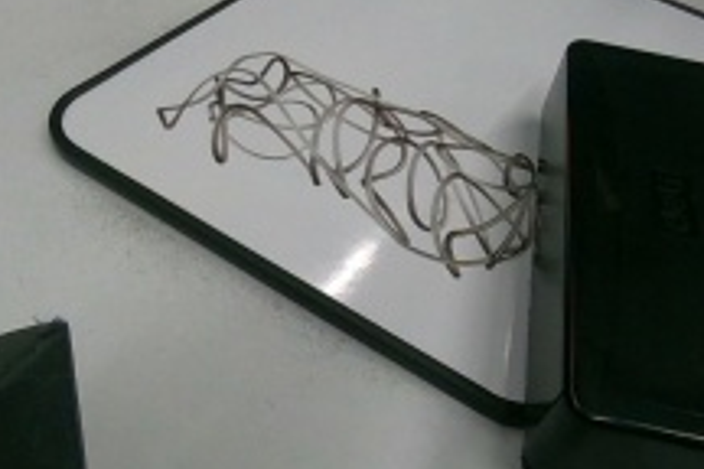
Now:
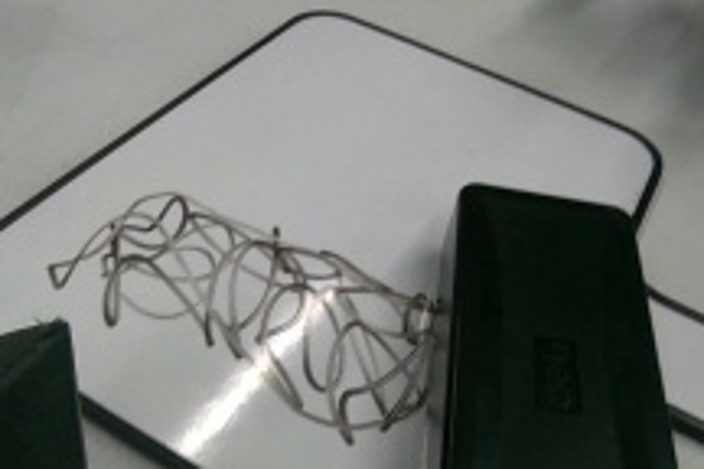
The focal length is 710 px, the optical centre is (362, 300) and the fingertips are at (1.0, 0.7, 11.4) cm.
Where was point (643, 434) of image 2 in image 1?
out of view
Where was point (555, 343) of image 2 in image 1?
[670, 178]
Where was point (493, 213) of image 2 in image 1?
[602, 65]
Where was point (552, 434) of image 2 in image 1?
[671, 252]
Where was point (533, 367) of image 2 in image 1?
[649, 196]
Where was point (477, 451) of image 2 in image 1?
[599, 260]
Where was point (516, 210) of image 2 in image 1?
[625, 64]
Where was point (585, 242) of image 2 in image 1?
[695, 95]
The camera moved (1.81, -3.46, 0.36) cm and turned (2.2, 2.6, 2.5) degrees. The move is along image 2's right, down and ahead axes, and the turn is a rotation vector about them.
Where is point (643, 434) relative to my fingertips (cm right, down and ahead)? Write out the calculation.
Match in image 1: out of view, so can't triangulate
Estimated depth ≈ 14.8 cm
Right of the camera = (x - centre x) × depth / focal length = (643 - 362) × 14.8 / 710 = 5.9 cm
Down from the camera = (y - centre y) × depth / focal length = (434 - 300) × 14.8 / 710 = 2.8 cm
Offset = (right, down, depth) - fingertips = (5.9, 2.8, 14.8) - (1.0, 0.7, 11.4) = (4.9, 2.1, 3.4) cm
Between the fingers? no
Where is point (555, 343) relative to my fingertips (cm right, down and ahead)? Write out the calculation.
Match in image 1: (670, 178)
Lens distortion: small
Without the rotation = (670, 178) rotated by (-2.2, -2.6, -2.5) degrees = (626, 196)
Parallax in y = 196 - 343 = -147 px
Pixels from centre = 196 - 300 = -104 px
Depth = (focal length × move down - pixels from centre × move ahead) / parallax = (710 × (-3.46) - (-104) × 0.36) / (-147) = (-2456.6 - (-37.44)) / (-147) = -2419.16 / (-147) = 16.5 cm
Right of the camera = (x - centre x) × depth / focal length = (555 - 362) × 16.5 / 710 = 4.5 cm
Down from the camera = (y - centre y) × depth / focal length = (343 - 300) × 16.5 / 710 = 1.0 cm
Offset = (right, down, depth) - fingertips = (4.5, 1.0, 16.5) - (1.0, 0.7, 11.4) = (3.5, 0.3, 5.1) cm
Between the fingers? no
